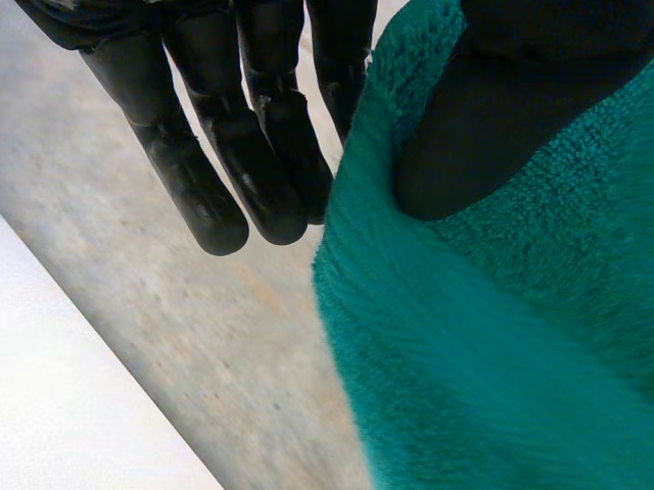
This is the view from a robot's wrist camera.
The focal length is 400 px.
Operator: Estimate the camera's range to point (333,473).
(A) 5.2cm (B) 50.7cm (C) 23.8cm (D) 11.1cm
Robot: B
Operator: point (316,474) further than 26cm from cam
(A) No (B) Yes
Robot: B
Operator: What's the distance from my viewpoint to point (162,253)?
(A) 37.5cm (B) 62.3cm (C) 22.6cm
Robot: B
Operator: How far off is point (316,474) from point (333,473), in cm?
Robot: 2.3cm.
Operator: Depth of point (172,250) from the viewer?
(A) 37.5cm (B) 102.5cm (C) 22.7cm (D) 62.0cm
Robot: D
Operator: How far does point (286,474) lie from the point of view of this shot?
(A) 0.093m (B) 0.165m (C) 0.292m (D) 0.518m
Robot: D
